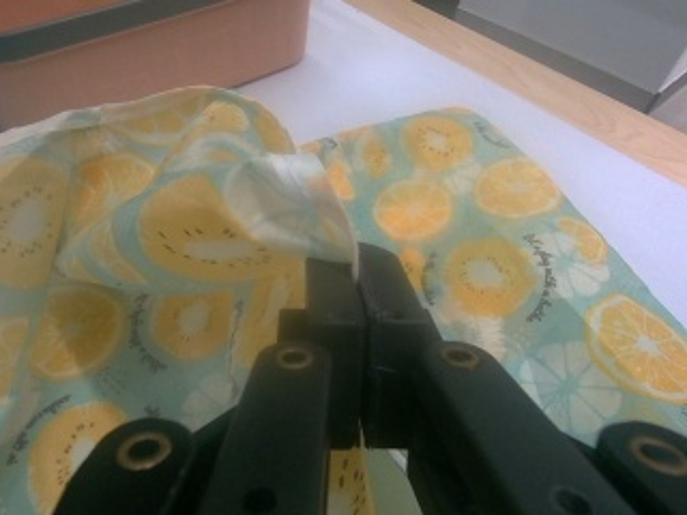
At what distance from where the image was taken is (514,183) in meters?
0.29

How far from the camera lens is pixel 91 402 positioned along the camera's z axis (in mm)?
190

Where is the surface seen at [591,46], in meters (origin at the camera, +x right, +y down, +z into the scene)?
(0.794, -0.681, 1.558)

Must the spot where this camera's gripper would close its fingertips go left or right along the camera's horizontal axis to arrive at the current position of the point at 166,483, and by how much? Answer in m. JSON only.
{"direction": "left", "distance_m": 0.020}

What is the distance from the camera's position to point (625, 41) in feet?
4.91

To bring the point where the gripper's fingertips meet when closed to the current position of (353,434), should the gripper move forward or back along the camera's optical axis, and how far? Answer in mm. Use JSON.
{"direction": "back", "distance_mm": 32}

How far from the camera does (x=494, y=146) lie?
30.8 cm

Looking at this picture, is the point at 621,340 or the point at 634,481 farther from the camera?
the point at 621,340

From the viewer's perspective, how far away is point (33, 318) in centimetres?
18.7

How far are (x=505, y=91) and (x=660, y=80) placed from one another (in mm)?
1445

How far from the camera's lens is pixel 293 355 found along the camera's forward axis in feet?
0.24

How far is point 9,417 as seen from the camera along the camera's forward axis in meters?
0.18

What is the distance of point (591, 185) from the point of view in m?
0.33

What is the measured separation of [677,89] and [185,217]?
196.8 centimetres

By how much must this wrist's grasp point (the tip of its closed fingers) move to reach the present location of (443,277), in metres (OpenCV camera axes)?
(0.054, 0.005, 0.148)

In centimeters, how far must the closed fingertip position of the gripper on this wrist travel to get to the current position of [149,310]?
12.2

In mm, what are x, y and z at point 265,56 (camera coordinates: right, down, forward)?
(-63, -160, 367)

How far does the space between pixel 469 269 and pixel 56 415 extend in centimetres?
21.1

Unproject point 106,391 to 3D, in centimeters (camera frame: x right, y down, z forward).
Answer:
(-10.2, 5.8, 19.3)

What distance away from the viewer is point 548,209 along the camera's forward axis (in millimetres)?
269

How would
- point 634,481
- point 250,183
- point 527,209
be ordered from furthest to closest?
point 527,209
point 250,183
point 634,481

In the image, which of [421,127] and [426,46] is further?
[426,46]

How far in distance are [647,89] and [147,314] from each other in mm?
1776

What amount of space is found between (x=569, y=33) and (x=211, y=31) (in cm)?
161.7

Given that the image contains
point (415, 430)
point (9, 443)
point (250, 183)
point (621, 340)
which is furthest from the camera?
point (621, 340)

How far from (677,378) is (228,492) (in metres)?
0.23

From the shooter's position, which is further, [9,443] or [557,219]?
[557,219]
